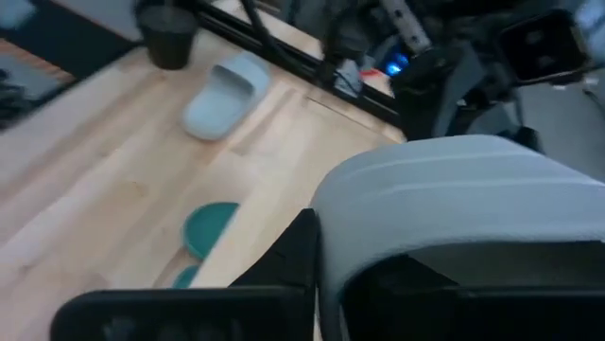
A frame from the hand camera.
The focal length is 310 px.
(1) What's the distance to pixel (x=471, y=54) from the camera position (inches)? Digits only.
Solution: 7.1
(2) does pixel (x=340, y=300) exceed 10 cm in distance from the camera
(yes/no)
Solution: No
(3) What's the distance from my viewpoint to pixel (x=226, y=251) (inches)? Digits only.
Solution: 11.7
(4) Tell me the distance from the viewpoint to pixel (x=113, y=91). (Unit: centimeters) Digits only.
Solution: 55.0
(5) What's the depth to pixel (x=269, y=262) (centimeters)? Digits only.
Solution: 6.6
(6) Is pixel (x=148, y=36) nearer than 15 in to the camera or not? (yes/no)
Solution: No
